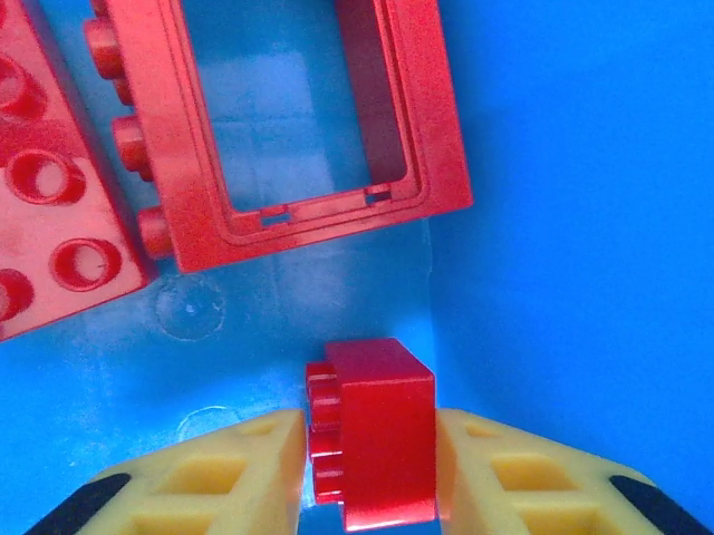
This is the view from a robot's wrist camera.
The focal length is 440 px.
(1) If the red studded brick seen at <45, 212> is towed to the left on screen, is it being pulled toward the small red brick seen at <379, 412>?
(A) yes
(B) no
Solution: B
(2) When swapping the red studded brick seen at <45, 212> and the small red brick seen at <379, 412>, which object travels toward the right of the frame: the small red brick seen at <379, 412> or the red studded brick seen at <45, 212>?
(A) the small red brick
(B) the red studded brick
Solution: B
